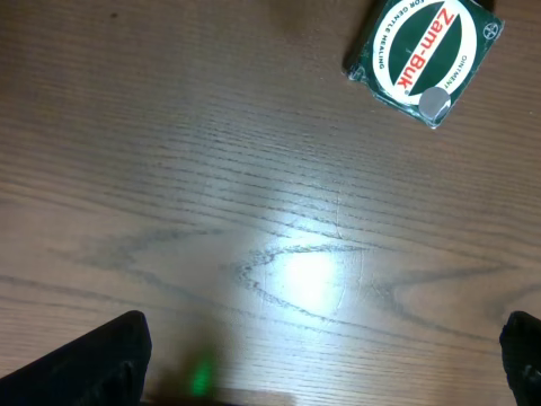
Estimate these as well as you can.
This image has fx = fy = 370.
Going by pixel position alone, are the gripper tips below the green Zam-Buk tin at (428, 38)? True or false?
True
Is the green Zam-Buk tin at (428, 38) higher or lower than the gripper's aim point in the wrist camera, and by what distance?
0.066 m up
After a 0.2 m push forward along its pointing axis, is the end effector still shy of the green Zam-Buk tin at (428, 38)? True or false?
False
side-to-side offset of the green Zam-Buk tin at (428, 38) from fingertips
0.055 m to the right
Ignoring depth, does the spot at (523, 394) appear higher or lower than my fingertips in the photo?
Lower
